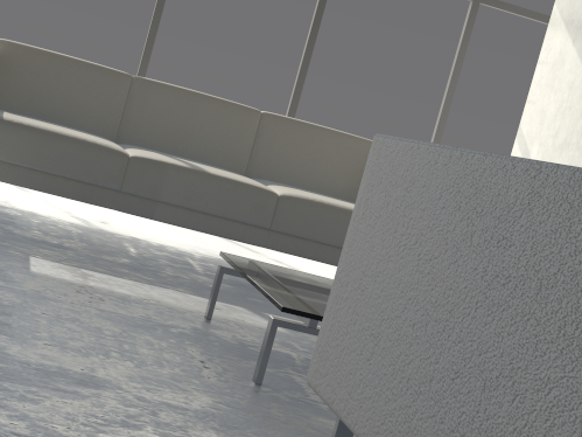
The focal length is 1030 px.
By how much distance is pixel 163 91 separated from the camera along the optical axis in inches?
167

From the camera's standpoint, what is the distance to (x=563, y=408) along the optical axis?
3.44 feet

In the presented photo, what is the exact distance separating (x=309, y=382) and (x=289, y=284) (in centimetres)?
97

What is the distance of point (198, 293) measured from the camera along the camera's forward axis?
3345mm

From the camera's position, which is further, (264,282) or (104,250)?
(104,250)

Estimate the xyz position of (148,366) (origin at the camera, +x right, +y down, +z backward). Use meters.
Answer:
(-0.31, 0.32, -2.22)

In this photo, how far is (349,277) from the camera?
169cm

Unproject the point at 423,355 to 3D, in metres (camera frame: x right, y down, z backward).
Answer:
(0.17, 0.18, -1.37)

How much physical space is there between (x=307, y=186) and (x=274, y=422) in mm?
2432

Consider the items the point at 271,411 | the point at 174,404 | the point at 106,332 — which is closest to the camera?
the point at 174,404

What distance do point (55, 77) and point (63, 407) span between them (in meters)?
2.57

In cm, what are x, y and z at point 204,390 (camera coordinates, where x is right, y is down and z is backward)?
(-18, 36, -216)

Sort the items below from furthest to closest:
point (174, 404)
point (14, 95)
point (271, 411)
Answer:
point (14, 95), point (271, 411), point (174, 404)

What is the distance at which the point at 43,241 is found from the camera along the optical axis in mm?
3501

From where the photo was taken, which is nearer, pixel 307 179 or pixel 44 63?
pixel 44 63

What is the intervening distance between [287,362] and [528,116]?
3301mm

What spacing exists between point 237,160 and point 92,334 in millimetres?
2074

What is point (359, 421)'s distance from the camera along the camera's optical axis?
151 centimetres

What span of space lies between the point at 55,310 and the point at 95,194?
118 cm

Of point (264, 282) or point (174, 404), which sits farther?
point (264, 282)

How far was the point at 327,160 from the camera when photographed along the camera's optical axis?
4.45 metres

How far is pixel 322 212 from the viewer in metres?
3.84

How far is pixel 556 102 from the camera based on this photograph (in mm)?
5357
